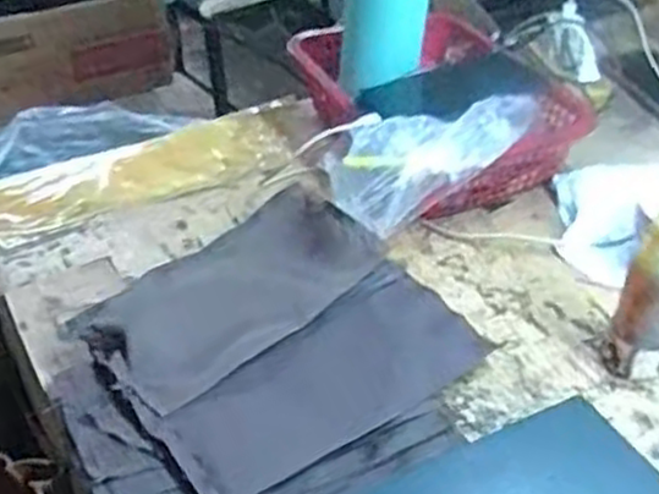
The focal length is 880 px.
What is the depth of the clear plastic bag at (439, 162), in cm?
69.7
